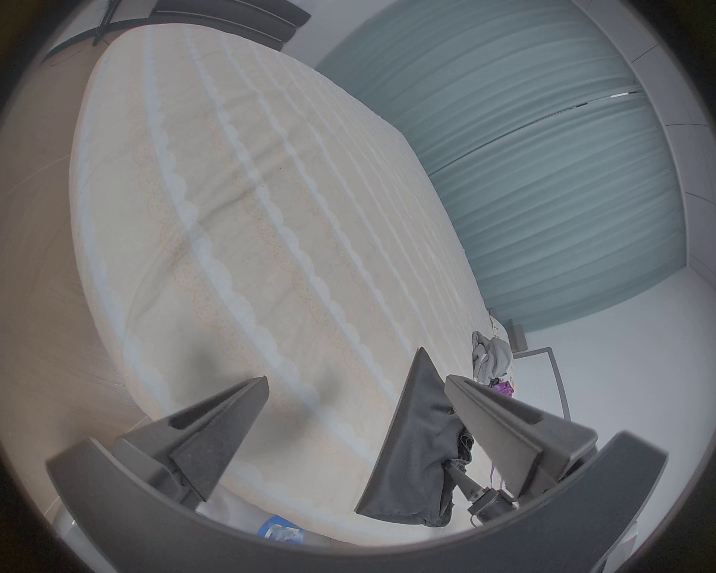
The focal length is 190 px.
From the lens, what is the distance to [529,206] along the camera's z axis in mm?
1080

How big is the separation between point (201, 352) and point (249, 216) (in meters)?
0.113

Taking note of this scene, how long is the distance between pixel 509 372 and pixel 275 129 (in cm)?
137.5

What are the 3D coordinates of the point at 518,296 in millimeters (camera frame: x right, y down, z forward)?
(1426, 89, 1408)

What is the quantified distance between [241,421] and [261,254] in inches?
4.76

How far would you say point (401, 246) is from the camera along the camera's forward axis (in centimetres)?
36.2

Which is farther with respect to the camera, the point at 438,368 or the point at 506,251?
the point at 506,251

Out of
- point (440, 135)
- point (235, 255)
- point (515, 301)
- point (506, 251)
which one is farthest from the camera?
point (515, 301)

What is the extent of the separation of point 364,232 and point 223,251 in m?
0.196

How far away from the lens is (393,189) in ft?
1.444

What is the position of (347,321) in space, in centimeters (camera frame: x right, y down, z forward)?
(-1.0, 3.6, 19.8)

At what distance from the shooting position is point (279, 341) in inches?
5.43

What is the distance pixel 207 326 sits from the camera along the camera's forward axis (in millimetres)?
103

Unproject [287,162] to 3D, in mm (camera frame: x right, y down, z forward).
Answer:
(-83, -148, 200)

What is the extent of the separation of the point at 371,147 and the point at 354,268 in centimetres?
40.5

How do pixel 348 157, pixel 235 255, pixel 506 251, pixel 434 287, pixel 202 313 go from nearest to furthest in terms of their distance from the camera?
1. pixel 202 313
2. pixel 235 255
3. pixel 348 157
4. pixel 434 287
5. pixel 506 251

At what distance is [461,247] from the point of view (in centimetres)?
110.6

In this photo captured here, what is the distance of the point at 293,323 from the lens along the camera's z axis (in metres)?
0.153

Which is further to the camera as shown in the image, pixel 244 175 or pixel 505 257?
pixel 505 257

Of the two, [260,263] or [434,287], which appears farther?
[434,287]

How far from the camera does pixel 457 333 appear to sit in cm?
49.1

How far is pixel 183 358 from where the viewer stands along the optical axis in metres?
0.086

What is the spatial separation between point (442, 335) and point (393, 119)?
1713 millimetres
